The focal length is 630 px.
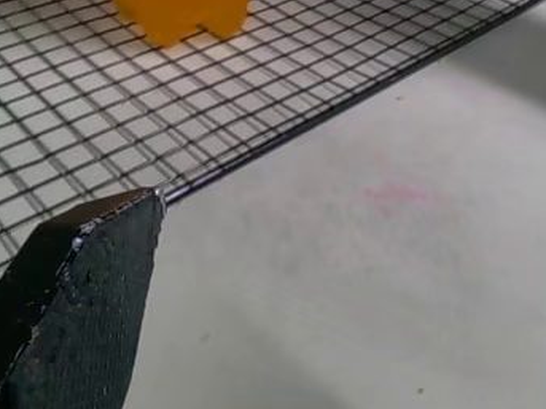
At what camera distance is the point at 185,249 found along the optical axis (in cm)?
18.9

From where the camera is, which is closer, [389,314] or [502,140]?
[389,314]

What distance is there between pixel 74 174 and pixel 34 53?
0.08 m

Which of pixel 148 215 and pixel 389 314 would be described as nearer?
pixel 148 215

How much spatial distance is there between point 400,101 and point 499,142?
0.137 feet

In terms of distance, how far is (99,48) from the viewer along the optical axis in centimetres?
27.2

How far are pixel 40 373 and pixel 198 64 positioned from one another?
0.21 meters

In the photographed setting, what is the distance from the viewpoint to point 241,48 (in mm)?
273

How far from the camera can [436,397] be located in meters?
0.15

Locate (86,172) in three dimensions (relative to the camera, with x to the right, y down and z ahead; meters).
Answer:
(-0.062, -0.011, 0.216)

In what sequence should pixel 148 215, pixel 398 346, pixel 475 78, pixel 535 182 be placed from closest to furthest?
pixel 148 215, pixel 398 346, pixel 535 182, pixel 475 78

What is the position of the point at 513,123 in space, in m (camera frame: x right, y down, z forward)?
(0.091, -0.031, 0.230)

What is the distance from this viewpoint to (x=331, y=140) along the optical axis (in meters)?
0.23

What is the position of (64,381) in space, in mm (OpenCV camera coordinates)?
(-22, 19, 70)

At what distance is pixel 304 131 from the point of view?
229 mm

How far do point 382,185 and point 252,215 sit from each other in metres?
0.04

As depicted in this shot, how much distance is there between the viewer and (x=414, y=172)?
0.694 feet

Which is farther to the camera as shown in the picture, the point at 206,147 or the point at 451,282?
the point at 206,147

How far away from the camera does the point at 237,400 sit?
15.4 centimetres

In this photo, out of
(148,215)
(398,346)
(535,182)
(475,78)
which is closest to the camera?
(148,215)

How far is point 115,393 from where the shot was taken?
0.282 ft

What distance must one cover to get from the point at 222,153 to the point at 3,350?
16.2 centimetres
